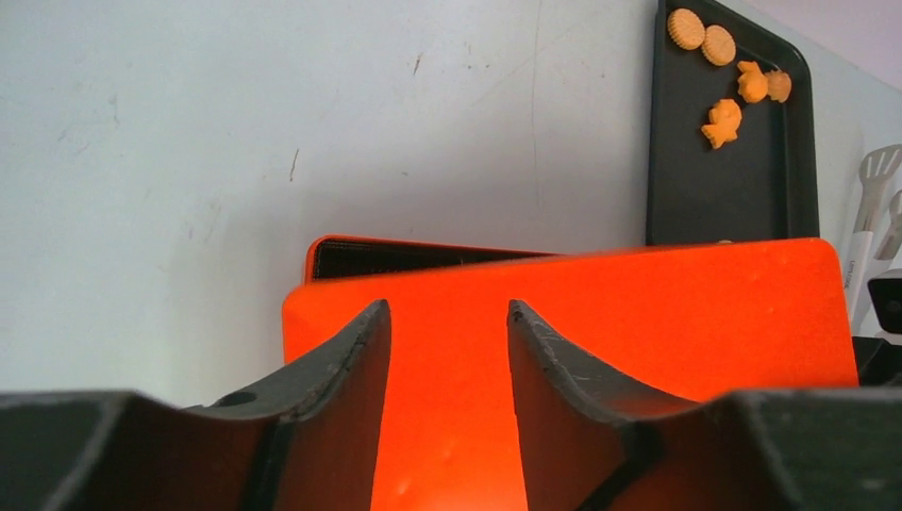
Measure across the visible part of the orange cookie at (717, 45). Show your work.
True span ≈ 4.5 cm
Opposite edges: (705, 33), (732, 60)
Span in pixels = √((732 - 705)² + (60 - 33)²) = 38 px
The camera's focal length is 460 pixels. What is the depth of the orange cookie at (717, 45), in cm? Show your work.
Depth = focal length · true span / span in pixels = 460 · 4.5 / 38 = 54.5 cm
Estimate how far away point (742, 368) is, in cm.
24.7
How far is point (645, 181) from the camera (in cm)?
45.9
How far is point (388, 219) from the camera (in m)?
0.352
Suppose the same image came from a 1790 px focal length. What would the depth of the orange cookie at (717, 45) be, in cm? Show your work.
Depth = focal length · true span / span in pixels = 1790 · 4.5 / 38 = 212.0 cm
